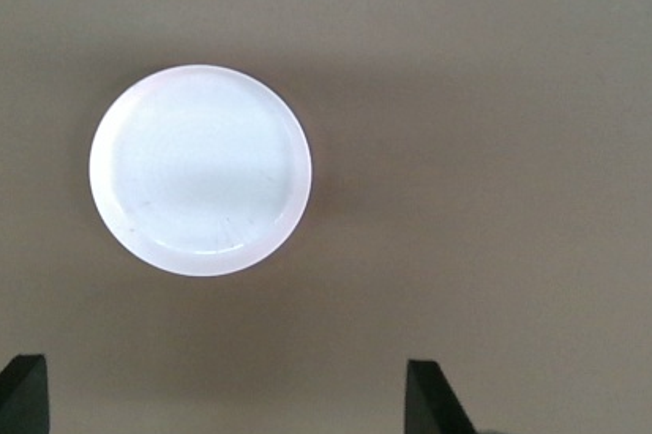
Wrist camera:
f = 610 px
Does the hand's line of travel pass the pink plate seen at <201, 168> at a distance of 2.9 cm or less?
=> no
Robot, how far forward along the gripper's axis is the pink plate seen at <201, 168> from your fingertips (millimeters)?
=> Approximately 366 mm.
